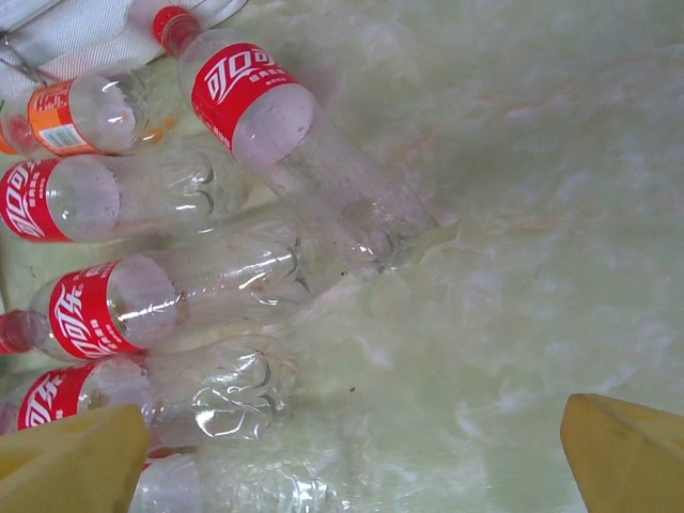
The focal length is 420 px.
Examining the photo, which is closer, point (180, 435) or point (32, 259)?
point (180, 435)

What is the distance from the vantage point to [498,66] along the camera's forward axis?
25.8cm

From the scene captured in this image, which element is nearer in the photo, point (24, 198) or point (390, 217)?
point (390, 217)

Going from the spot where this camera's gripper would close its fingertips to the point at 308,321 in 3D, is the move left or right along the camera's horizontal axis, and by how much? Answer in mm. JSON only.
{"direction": "left", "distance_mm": 25}

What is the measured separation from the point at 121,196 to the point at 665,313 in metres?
0.328

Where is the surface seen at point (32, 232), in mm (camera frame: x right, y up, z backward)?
(-218, 17, -288)

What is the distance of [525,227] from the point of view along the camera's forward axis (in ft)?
0.784

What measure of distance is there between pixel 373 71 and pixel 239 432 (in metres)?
0.242

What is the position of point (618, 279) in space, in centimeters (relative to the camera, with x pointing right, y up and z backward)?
(14.7, -1.2, -22.1)

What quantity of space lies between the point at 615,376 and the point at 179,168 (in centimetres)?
27.7

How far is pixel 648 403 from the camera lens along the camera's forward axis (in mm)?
209

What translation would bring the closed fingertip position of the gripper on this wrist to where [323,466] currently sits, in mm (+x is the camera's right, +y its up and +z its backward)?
(-15, -91, -159)

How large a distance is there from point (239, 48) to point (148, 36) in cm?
10.4

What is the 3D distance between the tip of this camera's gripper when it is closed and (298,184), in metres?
0.162

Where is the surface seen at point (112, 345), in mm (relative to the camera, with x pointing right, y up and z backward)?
(-143, -54, -253)

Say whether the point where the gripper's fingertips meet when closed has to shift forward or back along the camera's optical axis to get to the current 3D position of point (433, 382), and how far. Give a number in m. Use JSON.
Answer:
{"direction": "forward", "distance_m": 0.148}

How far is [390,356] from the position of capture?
250 mm

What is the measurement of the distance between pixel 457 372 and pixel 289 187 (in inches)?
5.62

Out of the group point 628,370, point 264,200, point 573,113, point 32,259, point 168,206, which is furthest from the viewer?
point 32,259

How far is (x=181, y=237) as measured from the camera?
30.4 cm

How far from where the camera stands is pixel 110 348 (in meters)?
0.257

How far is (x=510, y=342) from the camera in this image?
0.761ft

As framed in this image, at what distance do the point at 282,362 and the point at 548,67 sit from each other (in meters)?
0.239

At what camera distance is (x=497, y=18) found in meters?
0.263

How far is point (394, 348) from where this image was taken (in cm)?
25.0

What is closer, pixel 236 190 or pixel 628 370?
pixel 628 370

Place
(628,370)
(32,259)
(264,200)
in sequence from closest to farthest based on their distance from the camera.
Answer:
1. (628,370)
2. (264,200)
3. (32,259)
